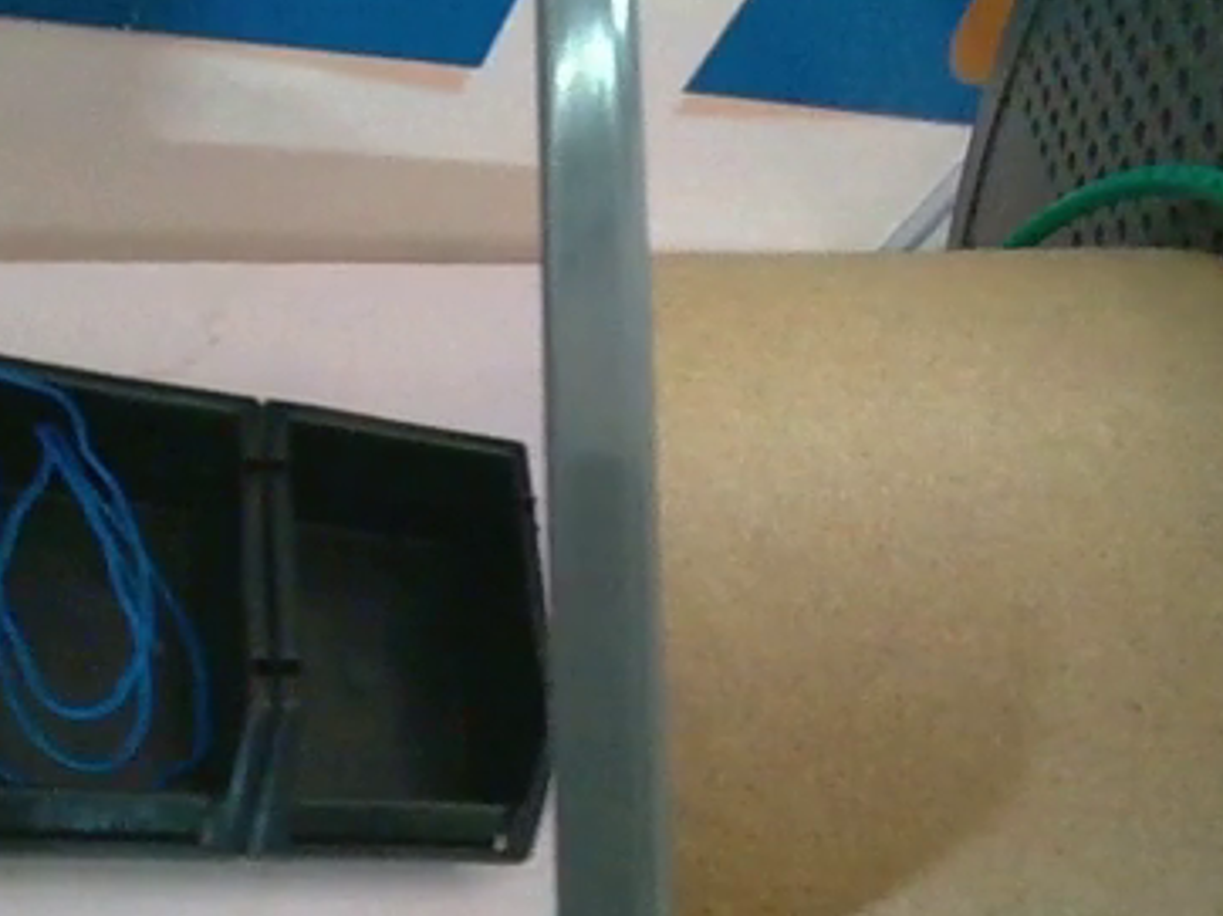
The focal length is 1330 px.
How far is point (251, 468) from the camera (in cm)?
52.7
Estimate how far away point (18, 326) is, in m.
0.596
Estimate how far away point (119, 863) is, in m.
0.510
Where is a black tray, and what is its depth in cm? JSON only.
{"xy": [403, 627], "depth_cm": 61.5}
